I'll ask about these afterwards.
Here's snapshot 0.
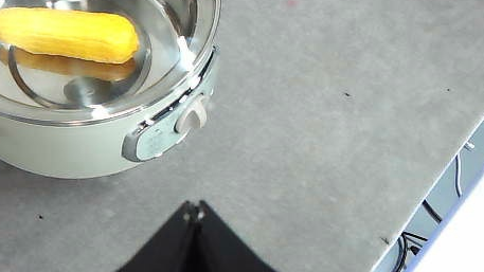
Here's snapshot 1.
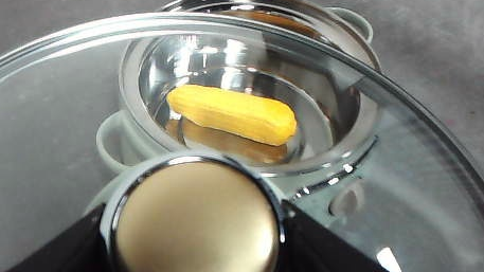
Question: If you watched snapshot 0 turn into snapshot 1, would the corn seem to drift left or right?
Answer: right

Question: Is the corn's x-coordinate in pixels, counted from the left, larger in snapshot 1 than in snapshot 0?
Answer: yes

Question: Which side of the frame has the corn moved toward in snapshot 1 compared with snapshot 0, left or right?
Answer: right

